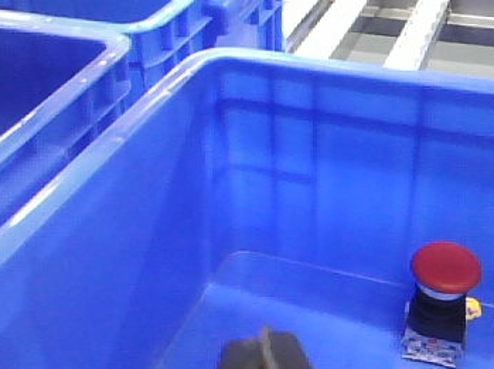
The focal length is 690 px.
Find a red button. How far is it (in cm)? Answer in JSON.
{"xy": [445, 267], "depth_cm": 37.3}
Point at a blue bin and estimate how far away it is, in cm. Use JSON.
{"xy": [269, 190], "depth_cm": 45.4}
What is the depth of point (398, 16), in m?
0.866
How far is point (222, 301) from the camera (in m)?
0.459
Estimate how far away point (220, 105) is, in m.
0.423
